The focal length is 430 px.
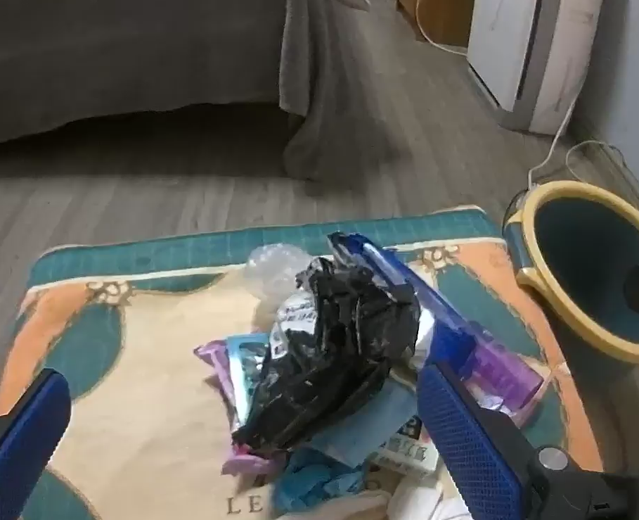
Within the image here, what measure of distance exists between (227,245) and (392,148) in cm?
66.9

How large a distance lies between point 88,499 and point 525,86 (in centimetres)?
121.8

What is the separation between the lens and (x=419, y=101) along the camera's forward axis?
1.16 m

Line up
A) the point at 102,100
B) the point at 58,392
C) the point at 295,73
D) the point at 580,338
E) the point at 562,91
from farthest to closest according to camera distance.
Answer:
the point at 562,91 > the point at 102,100 > the point at 295,73 > the point at 580,338 > the point at 58,392

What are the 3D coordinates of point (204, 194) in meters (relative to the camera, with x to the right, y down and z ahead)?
(-0.227, -0.131, 0.835)

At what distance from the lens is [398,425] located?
0.879ft

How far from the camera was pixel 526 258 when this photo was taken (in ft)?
1.33

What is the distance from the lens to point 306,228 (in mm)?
443

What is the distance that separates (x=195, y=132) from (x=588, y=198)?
0.86 metres

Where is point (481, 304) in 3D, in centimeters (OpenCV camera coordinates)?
(15.7, 4.2, 39.3)

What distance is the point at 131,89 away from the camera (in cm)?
77.6

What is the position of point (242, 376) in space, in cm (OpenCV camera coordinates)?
(-5.5, 8.7, 31.1)

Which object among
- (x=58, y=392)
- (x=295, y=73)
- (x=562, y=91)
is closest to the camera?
(x=58, y=392)

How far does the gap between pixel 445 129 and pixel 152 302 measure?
3.028 ft

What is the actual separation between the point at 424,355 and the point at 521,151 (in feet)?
3.10

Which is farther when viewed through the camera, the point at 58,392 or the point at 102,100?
the point at 102,100

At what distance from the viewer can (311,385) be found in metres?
0.21

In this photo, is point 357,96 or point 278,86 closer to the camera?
point 278,86

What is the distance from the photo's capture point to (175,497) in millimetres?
267

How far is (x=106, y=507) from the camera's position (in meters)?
0.25

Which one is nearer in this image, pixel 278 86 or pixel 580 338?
pixel 580 338

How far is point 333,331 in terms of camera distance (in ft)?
0.72

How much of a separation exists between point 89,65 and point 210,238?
0.60 meters
